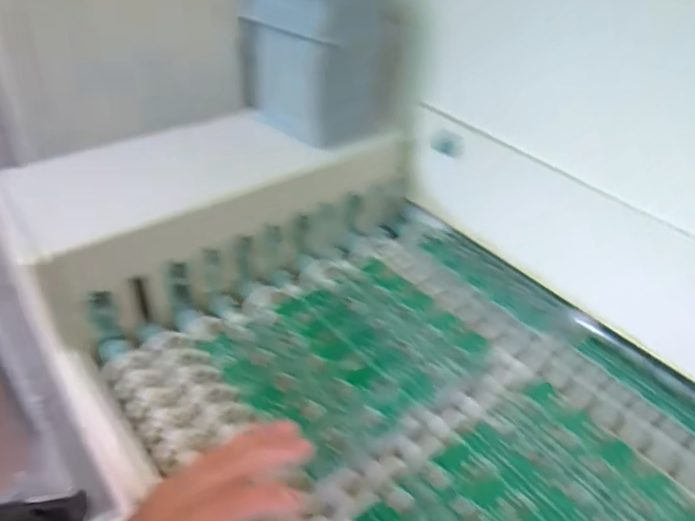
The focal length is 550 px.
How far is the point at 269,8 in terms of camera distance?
1.709 ft

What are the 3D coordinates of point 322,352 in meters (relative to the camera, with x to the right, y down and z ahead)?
(-0.022, 0.081, 0.479)

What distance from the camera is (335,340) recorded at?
0.495 metres

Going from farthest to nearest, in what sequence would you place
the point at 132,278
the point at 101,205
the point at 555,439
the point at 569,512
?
the point at 101,205
the point at 132,278
the point at 555,439
the point at 569,512

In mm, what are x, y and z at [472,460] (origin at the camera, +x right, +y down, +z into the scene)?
(92, 147, 403)

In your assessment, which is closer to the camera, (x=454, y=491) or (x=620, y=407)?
(x=454, y=491)

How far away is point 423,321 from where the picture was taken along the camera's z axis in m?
0.518

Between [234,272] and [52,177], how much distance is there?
20.0 cm

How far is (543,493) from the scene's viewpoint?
0.388 metres

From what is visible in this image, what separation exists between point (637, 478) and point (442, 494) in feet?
0.485

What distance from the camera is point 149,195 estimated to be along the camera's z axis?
59.2cm

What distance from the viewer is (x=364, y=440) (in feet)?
1.363

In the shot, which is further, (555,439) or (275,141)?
(275,141)

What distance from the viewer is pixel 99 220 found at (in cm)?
58.2

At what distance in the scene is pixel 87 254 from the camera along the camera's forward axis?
17.01 inches

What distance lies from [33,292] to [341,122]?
13.28 inches

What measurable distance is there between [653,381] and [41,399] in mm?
1001

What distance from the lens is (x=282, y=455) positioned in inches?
12.31

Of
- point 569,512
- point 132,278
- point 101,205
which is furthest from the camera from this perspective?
point 101,205

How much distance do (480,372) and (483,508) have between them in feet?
0.427

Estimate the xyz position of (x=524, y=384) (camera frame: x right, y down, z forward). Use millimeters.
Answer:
(154, 107, 474)

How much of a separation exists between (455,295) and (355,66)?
0.793 feet

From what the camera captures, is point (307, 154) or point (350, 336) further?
point (307, 154)
